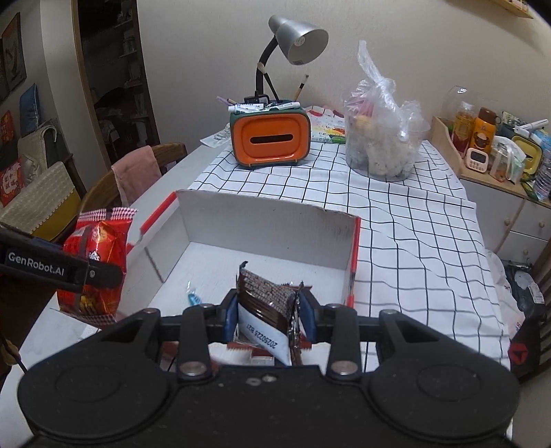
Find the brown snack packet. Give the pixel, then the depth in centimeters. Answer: (269,293), 12.9cm
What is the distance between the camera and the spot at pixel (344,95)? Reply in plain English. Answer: From the lens, the spot at pixel (344,95) is about 51.9cm away.
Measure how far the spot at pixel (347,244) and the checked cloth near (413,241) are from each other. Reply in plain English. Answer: Measured point to point, the spot at pixel (347,244) and the checked cloth near (413,241) are 16.4cm apart.
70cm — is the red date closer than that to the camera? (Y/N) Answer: I don't see any red date in this image.
